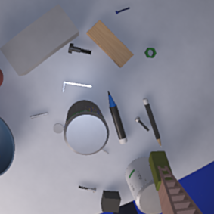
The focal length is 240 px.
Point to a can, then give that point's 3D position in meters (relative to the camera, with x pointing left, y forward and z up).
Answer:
[85, 128], at (0.030, 0.337, -0.031)

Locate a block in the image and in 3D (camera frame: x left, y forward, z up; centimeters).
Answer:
[39, 41], at (10.9, 36.8, 10.6)

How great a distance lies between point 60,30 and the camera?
0.37m

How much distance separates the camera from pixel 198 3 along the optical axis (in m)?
0.45

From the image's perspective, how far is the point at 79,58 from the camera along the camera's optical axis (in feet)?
1.44

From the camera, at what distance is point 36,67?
43.1cm

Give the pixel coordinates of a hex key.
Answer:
(76, 84)

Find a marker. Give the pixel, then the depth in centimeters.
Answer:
(117,120), 45.1 centimeters

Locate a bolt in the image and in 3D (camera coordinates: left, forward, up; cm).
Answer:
(78, 49), at (5.1, 42.1, 10.3)

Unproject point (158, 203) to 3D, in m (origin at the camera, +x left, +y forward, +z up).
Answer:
(-0.090, 0.388, -0.166)

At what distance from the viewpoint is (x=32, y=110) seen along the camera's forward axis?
1.456 feet

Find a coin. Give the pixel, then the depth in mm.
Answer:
(58, 128), 454 mm

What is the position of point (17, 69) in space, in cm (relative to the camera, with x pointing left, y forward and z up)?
(14.7, 37.2, 6.0)

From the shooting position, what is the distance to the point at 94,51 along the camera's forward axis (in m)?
0.44

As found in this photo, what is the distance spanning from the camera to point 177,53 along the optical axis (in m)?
0.46

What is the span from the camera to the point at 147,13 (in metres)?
0.44
